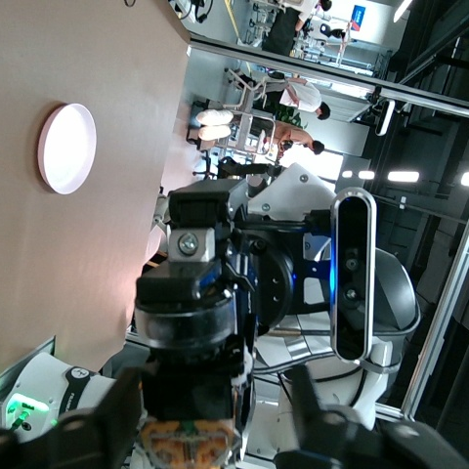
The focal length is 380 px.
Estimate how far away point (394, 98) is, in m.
1.15
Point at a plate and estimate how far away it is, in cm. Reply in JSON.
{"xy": [67, 141], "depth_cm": 75.0}
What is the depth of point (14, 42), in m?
0.57
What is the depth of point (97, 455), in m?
0.09
